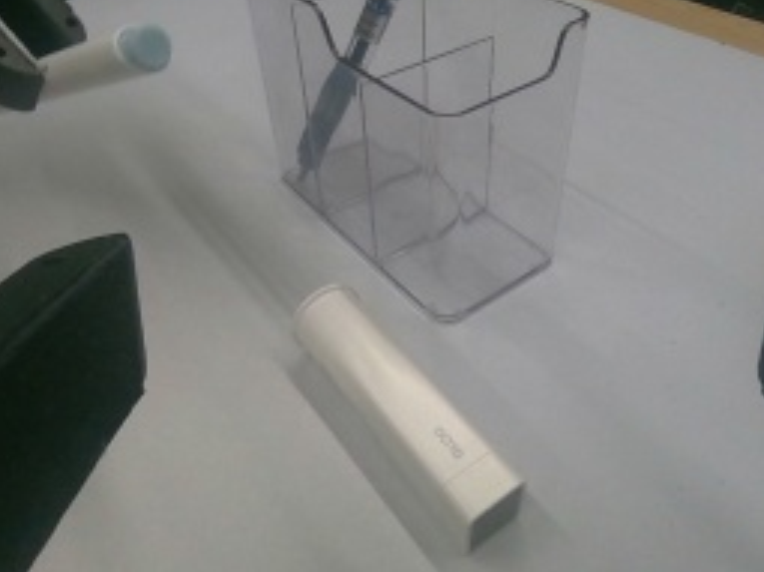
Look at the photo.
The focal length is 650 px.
Any idea how wide the white tube at x=444, y=459 is in meters?
Answer:
0.020 m
Could you tell me how long the white tube at x=444, y=459 is in the real world in meters?
Answer:
0.088 m
